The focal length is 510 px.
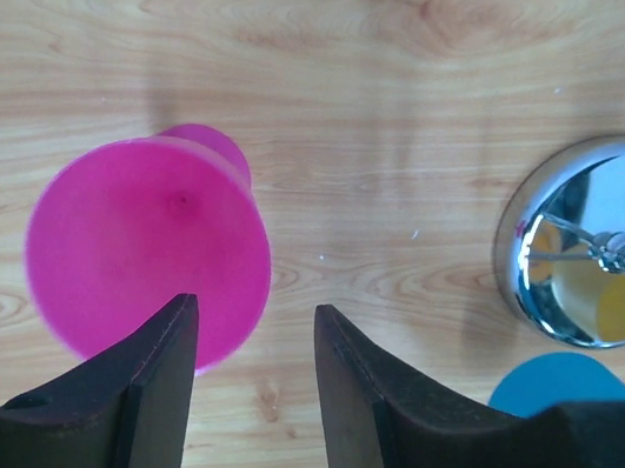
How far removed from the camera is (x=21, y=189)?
303 millimetres

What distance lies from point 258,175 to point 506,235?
0.554 ft

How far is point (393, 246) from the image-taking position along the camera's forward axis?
1.149 ft

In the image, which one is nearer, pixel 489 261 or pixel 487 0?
pixel 487 0

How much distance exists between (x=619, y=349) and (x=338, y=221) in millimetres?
238

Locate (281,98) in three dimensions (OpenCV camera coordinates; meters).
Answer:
(-0.020, -0.083, 0.314)

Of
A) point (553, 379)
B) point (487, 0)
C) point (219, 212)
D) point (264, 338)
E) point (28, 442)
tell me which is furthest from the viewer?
point (264, 338)

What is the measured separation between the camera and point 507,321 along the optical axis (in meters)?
0.379

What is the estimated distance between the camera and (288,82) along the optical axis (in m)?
0.312

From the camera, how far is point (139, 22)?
0.290m

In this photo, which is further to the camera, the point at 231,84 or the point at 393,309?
the point at 393,309

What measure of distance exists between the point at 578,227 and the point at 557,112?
0.246 feet

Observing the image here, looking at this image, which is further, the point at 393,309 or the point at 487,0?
the point at 393,309

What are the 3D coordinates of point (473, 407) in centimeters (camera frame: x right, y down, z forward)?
(2.3, 2.5, 7.4)

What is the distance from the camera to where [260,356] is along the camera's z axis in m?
0.358

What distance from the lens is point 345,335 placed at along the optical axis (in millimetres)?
110

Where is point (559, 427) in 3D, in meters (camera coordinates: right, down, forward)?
(0.016, 0.013, 0.036)

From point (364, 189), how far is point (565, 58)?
0.148 m

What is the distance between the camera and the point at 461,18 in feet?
1.045

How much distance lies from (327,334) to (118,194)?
0.300 ft

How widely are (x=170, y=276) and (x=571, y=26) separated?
295mm

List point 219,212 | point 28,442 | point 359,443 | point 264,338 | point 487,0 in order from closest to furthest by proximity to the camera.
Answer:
point 28,442, point 359,443, point 219,212, point 487,0, point 264,338

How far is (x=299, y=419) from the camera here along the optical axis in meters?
0.375
